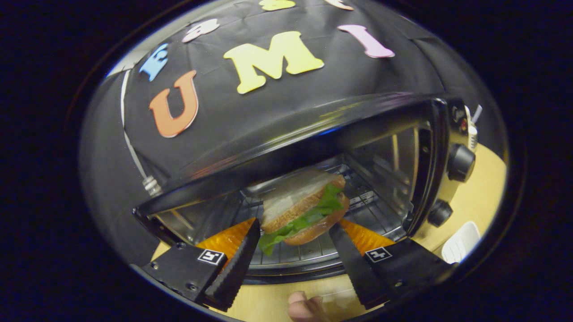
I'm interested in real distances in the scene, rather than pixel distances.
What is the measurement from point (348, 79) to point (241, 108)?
0.438 m

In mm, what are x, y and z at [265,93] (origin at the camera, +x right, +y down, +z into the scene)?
(-85, -294, 468)

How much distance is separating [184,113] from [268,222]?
24.74 inches

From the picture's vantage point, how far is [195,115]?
471mm

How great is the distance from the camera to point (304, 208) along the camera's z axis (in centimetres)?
11.1

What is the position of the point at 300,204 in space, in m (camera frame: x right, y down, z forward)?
(0.009, 0.036, 0.110)

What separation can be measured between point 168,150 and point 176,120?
0.174m

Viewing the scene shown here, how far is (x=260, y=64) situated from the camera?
1.373ft

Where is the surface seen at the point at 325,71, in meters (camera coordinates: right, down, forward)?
(0.141, -0.402, 0.429)

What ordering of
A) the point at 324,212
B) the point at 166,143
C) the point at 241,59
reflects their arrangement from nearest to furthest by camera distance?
1. the point at 324,212
2. the point at 241,59
3. the point at 166,143

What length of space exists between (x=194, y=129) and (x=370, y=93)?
2.466ft

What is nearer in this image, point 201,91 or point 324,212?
point 324,212

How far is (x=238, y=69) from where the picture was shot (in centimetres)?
42.3

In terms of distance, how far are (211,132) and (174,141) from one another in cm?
22.1

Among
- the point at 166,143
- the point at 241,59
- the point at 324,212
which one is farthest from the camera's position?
the point at 166,143

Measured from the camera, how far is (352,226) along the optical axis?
11.1cm

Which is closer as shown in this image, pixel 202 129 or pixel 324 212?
pixel 324 212

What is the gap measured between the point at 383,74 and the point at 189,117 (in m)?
0.865

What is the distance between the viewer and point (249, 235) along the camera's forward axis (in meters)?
0.108

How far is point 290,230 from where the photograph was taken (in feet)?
0.355

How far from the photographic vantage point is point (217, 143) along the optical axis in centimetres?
52.4

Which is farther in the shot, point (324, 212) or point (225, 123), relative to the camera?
point (225, 123)

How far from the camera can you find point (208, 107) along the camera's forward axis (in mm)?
468
